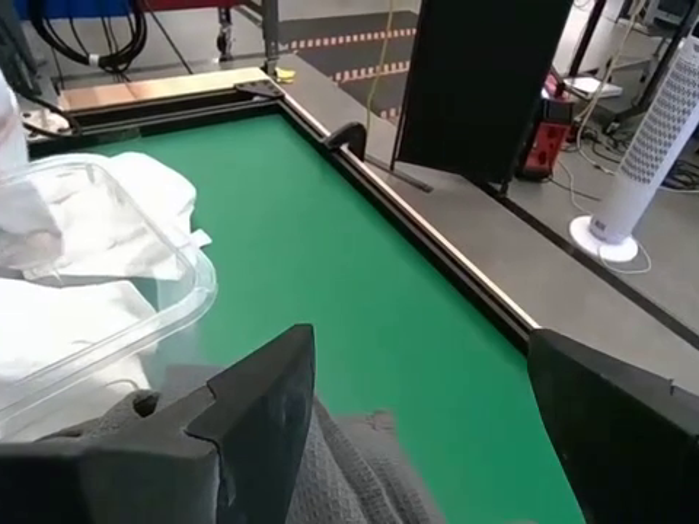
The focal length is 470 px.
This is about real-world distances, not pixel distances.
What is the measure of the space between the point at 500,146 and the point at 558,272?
2.032 ft

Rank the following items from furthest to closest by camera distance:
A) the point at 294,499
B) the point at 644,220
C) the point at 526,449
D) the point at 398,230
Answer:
the point at 644,220 > the point at 398,230 > the point at 526,449 > the point at 294,499

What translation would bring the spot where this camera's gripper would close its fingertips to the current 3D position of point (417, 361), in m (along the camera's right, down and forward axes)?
(0.044, 0.071, 0.313)

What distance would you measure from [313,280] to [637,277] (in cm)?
177.9

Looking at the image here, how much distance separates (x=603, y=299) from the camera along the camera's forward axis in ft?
5.612

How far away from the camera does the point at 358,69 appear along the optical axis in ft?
10.262

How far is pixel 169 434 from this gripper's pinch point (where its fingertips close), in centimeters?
6.3

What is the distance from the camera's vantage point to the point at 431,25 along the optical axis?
1.756 metres

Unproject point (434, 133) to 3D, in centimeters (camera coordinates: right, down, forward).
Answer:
(38.0, -56.8, 206.5)

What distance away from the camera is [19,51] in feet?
1.853

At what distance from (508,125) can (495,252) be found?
55.5 centimetres

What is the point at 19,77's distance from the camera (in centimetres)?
59.1

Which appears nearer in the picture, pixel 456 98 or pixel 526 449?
pixel 526 449

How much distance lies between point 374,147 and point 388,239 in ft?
6.371

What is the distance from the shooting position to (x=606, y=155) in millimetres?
2541

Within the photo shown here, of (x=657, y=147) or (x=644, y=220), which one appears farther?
(x=644, y=220)

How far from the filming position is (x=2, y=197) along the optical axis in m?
0.331

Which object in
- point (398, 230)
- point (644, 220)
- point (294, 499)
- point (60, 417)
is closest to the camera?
point (294, 499)

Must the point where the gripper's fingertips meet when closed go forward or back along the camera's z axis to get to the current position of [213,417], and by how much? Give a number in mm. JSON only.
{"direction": "back", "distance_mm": 43}

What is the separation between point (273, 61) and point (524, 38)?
155.5cm

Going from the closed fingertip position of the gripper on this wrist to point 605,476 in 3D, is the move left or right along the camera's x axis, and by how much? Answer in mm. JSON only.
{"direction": "right", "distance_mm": 25}

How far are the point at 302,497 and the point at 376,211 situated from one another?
437 mm

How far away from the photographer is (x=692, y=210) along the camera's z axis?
220.9 centimetres

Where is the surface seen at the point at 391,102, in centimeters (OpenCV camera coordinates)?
(25.4, -95.3, 281.4)

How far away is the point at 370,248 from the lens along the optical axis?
0.530m

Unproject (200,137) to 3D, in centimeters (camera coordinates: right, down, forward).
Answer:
(-20.7, -17.4, 67.4)

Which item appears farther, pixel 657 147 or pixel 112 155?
pixel 657 147
